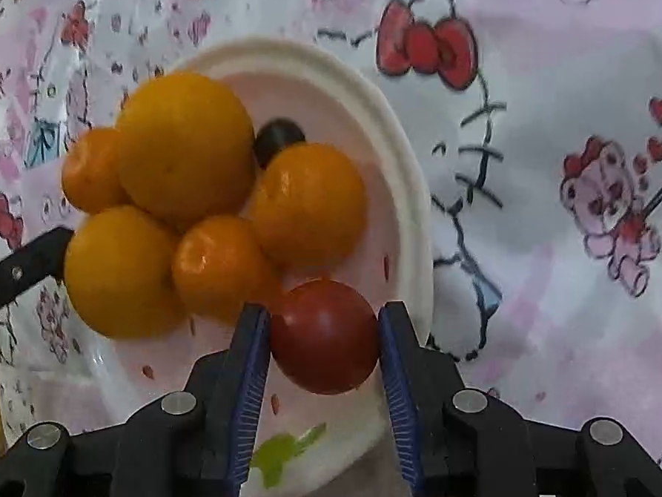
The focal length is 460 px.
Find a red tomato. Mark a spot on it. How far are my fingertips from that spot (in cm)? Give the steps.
Where the fingertips would meet: pixel (327, 328), depth ≈ 12.9 cm
Red tomato: pixel (324, 335), depth ≈ 11.3 cm
Forward = object depth - fingertip depth = 11.3 - 12.9 = -1.6 cm
Right of the fingertips ≈ -0.1 cm
Down from the fingertips ≈ -0.3 cm
Total distance = √(forward² + right² + down²) = √((-1.6)² + (-0.1)² + (-0.3)²) = 1.6 cm
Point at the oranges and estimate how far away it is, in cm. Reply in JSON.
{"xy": [187, 146], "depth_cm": 16.6}
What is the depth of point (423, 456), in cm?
6.7
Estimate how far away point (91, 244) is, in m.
0.173
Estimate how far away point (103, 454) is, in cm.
6.6
